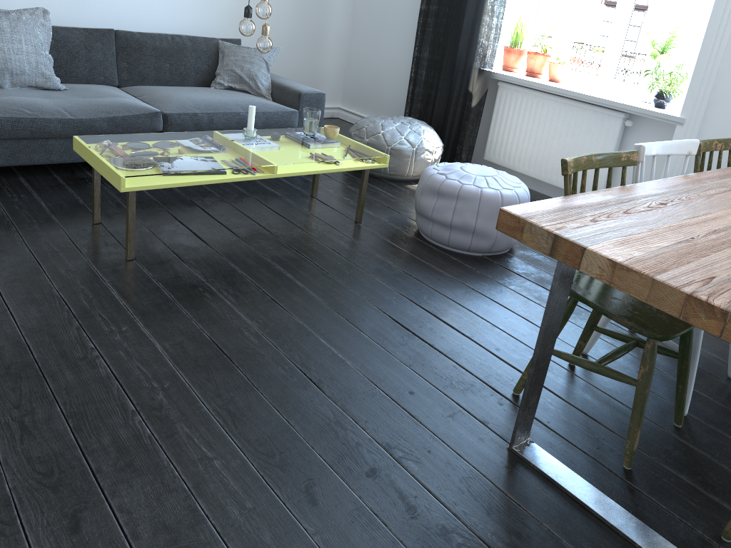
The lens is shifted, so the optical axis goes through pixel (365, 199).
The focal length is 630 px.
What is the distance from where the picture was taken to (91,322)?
85.1 inches

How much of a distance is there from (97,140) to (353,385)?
10667 mm

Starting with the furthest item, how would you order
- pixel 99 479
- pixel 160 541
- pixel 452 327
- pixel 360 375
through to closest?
pixel 452 327, pixel 360 375, pixel 99 479, pixel 160 541

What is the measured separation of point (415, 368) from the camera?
7.16ft

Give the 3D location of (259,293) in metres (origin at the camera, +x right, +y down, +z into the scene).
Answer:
(-0.43, 0.38, 2.52)

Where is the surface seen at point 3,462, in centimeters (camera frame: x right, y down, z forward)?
(-89, 64, 154)

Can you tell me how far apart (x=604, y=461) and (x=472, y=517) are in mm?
516

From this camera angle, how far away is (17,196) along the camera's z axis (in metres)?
3.10

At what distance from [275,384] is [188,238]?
1162 millimetres

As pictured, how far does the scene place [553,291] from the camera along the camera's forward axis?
1673 millimetres

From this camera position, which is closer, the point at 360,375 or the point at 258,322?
the point at 360,375

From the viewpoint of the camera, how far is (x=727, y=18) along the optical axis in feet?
11.0

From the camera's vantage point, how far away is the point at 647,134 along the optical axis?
3.89m

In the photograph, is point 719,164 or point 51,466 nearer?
point 51,466

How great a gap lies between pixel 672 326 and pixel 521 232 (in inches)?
21.8

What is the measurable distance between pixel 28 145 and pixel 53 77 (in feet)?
1.84

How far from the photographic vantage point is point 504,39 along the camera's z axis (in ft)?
15.8

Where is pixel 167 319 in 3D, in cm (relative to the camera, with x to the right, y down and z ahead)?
(-71, 43, 225)

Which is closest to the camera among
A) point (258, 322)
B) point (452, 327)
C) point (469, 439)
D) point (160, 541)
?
point (160, 541)

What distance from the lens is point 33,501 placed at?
1442 millimetres

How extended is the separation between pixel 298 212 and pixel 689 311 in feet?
7.81

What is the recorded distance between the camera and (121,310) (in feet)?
7.42

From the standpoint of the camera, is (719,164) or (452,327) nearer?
(452,327)
